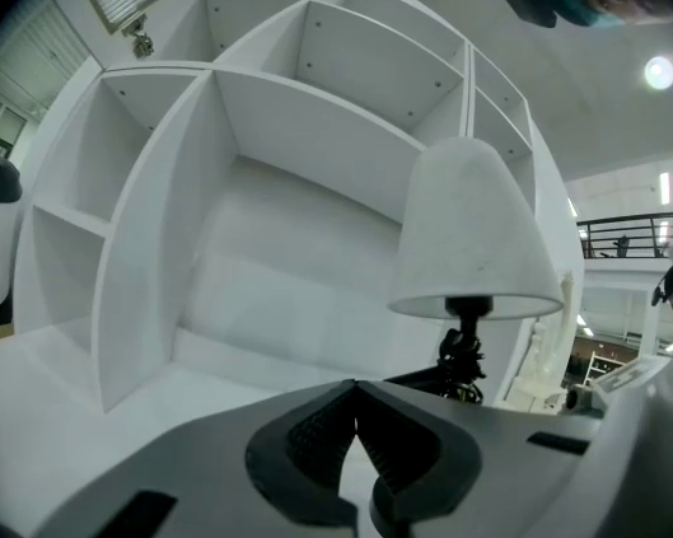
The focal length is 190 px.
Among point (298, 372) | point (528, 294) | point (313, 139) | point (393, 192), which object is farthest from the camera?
point (298, 372)

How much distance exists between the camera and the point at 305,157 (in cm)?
34.6

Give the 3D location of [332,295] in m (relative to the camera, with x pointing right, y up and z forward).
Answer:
(-0.010, -0.064, 0.456)

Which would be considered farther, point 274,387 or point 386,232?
point 386,232

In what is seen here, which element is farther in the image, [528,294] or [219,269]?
[219,269]

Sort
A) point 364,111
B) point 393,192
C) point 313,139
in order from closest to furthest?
point 364,111
point 313,139
point 393,192

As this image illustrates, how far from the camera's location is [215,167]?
31.9cm

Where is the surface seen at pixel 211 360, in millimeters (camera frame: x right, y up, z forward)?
(-285, -200, 367)

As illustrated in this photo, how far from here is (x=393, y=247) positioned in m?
0.492

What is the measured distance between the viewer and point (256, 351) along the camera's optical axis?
0.405 m

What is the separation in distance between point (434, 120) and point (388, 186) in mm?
236

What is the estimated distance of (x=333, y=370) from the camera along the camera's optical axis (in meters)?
0.440

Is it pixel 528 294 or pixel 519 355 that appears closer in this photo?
pixel 528 294

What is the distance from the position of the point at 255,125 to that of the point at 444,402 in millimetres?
423

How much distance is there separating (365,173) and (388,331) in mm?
384

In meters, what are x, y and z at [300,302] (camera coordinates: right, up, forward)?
(-0.083, -0.076, 0.439)

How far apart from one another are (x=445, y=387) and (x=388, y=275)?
369 mm

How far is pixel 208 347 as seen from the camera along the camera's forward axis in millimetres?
369

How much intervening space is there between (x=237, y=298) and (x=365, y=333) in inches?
12.58

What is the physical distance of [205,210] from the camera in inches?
13.83

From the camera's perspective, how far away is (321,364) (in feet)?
1.439

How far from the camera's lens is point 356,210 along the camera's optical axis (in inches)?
18.47

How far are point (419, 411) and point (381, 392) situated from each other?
3.0 cm
